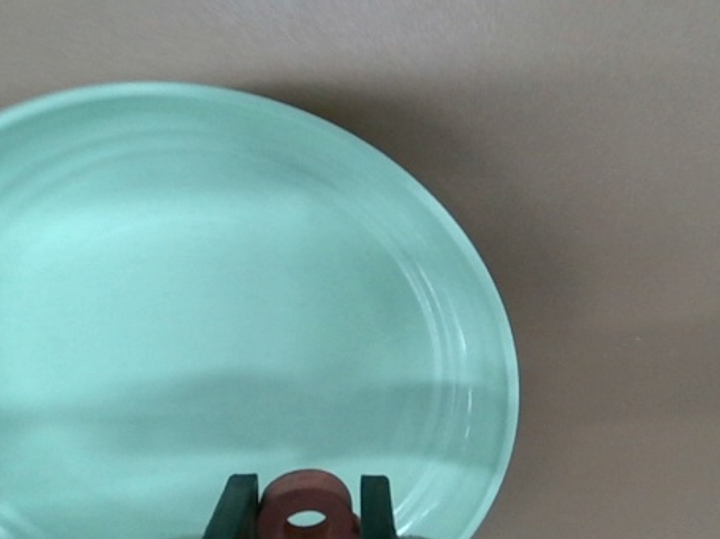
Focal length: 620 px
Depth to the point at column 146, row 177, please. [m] It's roughly 0.171 m from the lens.
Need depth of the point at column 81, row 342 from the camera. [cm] Maybe 18.8 cm.
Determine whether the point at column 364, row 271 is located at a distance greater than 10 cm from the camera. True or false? True
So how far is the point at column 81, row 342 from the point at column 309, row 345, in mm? About 71 mm apart.
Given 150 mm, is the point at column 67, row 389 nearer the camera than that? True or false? False
